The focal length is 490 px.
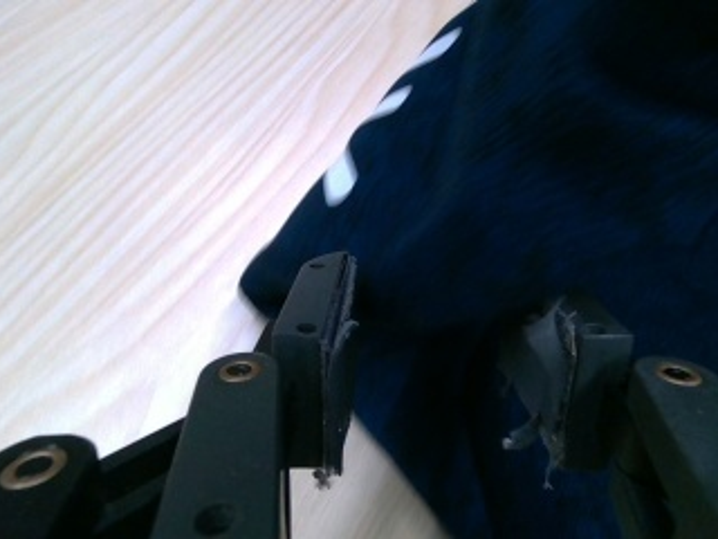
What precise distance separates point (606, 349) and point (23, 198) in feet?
0.695

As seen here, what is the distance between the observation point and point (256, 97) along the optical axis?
220mm

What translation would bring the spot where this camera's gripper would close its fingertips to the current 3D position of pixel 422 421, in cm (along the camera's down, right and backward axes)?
(3.3, 0.1, -1.7)

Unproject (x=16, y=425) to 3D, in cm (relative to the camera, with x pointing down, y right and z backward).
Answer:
(4.7, -10.2, -15.1)

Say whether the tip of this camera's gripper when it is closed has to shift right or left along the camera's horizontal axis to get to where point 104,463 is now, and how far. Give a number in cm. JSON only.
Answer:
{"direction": "left", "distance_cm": 4.9}

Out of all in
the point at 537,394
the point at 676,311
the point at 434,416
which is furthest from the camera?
the point at 676,311

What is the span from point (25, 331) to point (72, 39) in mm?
159

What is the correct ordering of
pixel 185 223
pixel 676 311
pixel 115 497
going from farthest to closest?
1. pixel 185 223
2. pixel 676 311
3. pixel 115 497

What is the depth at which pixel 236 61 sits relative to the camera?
0.233m

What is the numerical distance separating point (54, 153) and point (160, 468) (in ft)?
0.611

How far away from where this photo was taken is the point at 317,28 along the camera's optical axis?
0.244 metres

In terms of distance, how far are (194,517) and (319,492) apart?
9.8 cm

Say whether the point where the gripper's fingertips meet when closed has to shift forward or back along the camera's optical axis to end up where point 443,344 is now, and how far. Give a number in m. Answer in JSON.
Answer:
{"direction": "forward", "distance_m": 0.025}

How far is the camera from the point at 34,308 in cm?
17.0

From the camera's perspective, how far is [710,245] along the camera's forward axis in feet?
0.547

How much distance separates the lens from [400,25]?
24.3 centimetres

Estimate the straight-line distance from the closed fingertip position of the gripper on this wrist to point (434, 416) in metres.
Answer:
0.036

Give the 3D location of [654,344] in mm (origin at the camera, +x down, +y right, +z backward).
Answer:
(24, 94, -149)

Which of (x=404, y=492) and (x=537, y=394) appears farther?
(x=404, y=492)

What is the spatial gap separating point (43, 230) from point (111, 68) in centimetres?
9.2

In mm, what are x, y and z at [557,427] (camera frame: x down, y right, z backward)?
(26, 33, -79)

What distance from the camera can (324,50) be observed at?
0.770 ft

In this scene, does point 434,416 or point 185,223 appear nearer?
point 434,416

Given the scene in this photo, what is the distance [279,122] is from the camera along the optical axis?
211 millimetres

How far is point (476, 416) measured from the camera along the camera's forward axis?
0.422ft

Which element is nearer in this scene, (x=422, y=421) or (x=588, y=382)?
(x=588, y=382)

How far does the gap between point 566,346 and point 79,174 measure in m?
0.197
